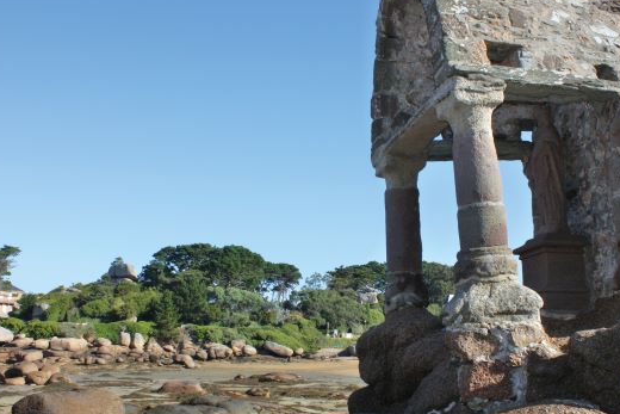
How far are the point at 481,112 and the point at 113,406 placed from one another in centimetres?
750

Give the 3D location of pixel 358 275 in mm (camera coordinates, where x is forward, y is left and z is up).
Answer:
(73724, -4926, -6940)

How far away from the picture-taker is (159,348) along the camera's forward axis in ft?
123

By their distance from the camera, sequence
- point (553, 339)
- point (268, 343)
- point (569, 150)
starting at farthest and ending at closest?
point (268, 343)
point (569, 150)
point (553, 339)

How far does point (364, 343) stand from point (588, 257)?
2709 mm

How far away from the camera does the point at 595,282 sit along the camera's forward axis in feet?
25.4

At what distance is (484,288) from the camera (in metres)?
5.88

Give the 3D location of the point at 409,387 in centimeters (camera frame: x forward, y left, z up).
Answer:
(655, -90, -163)

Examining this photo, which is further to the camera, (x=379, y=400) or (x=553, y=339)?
(x=379, y=400)

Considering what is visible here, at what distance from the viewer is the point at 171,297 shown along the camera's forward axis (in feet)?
145

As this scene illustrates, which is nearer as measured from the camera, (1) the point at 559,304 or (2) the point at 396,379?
(2) the point at 396,379

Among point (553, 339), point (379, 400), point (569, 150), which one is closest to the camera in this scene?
point (553, 339)

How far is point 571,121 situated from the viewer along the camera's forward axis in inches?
327

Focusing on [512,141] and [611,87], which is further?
[512,141]

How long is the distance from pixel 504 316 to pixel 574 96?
8.74ft

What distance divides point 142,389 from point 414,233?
1580cm

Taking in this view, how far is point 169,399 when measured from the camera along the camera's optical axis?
18584 millimetres

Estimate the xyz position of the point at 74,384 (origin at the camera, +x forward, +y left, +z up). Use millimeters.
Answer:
(21958, 7173, -5411)

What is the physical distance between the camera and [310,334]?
150 feet

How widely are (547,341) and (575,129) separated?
138 inches

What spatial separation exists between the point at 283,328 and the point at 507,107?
124 feet

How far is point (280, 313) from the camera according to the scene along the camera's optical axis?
50409 millimetres

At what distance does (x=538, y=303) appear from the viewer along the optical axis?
18.8 ft
